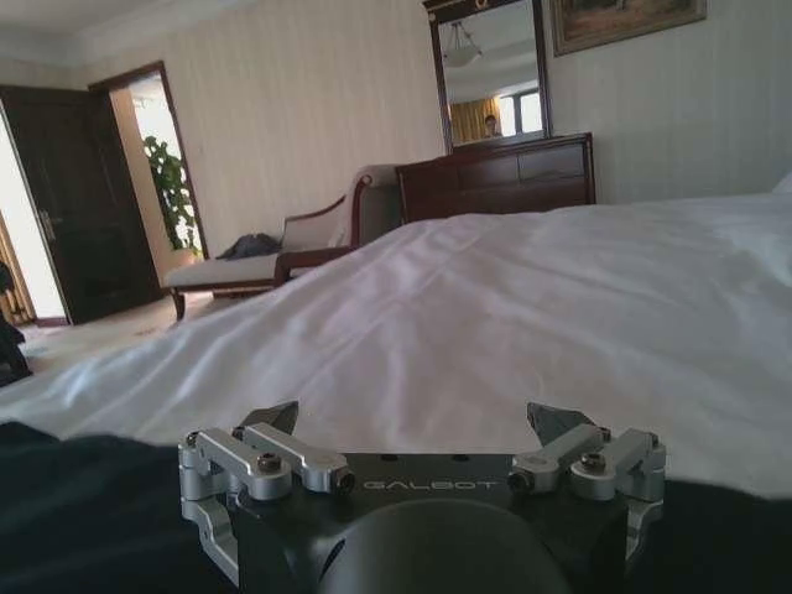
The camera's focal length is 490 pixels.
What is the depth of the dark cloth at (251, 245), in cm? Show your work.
True span ≈ 41.1 cm
Opposite edges: (228, 249), (278, 241)
Span in pixels = √((278 - 228)² + (249 - 241)²) = 51 px
Depth = focal length × true span / span in pixels = 490 × 41.1 / 51 = 394.9 cm
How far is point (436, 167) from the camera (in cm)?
300.2
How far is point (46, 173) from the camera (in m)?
4.025
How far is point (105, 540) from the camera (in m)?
0.207
